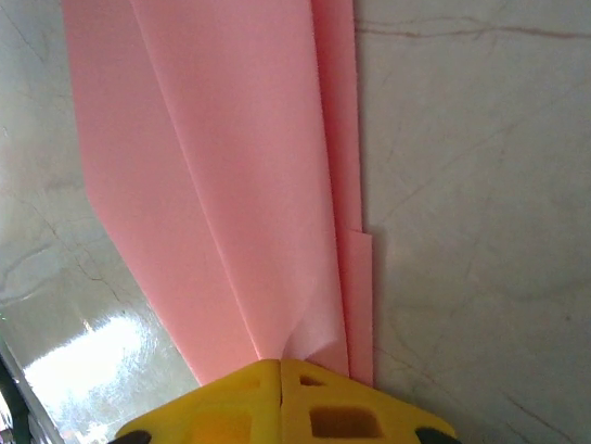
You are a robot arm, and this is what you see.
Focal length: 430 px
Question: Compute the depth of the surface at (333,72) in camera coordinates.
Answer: 6.6 cm

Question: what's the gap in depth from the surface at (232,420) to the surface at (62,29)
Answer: 4.7 cm

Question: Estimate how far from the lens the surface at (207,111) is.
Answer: 8.4 cm

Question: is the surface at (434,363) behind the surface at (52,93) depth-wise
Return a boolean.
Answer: False

